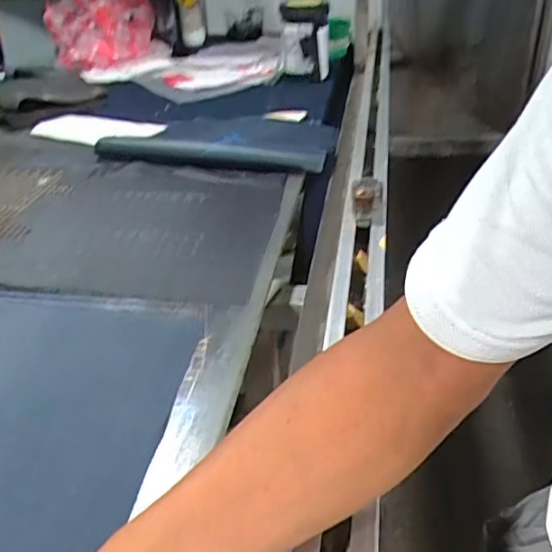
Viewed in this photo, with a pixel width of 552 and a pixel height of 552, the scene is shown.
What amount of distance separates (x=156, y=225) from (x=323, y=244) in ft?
0.715

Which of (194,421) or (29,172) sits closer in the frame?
(194,421)

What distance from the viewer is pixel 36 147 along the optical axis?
3.077 feet

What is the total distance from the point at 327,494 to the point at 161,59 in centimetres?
120.8

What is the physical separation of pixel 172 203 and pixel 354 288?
12.65 inches

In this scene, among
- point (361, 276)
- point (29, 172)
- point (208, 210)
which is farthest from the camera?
point (29, 172)

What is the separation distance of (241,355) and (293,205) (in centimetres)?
35.1

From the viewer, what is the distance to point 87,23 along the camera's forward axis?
118.0 cm

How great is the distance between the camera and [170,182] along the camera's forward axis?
2.686 feet

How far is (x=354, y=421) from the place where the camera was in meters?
0.283

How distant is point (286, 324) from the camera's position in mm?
673

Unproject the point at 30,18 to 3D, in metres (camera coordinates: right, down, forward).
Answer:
(-0.531, -0.556, 1.220)

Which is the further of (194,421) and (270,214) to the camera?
(270,214)

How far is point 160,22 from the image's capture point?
1250 millimetres

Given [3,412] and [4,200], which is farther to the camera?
[4,200]

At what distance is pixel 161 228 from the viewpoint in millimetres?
721

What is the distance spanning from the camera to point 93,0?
46.38 inches

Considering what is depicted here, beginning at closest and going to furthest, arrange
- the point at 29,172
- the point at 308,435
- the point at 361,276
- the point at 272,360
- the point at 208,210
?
the point at 308,435, the point at 361,276, the point at 272,360, the point at 208,210, the point at 29,172

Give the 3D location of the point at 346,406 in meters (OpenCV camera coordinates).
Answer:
(0.036, 0.066, 0.286)

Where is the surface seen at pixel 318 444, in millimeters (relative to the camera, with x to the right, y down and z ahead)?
(21, 84, 280)

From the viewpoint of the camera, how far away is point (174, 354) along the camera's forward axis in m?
0.541

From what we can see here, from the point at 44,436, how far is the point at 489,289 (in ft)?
1.251

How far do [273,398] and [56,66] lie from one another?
3.818 ft
